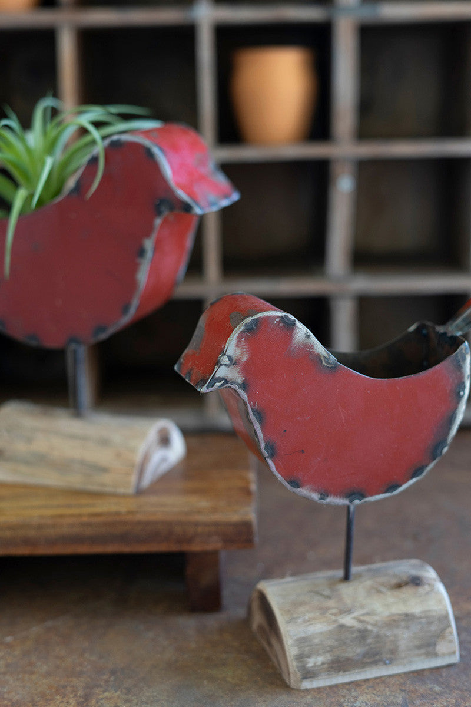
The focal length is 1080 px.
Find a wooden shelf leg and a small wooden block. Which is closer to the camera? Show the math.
Wooden shelf leg: pixel (204, 580), depth ≈ 58.2 cm
Small wooden block: pixel (356, 623), depth ≈ 52.5 cm
Comparison: 52.5 < 58.2
Closer to the camera: small wooden block
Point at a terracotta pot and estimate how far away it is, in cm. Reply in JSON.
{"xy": [274, 92], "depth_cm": 81.7}
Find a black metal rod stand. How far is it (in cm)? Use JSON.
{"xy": [349, 541], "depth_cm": 54.1}
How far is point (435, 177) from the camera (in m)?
0.94
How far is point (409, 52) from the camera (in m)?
0.91
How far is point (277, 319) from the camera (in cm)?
49.2
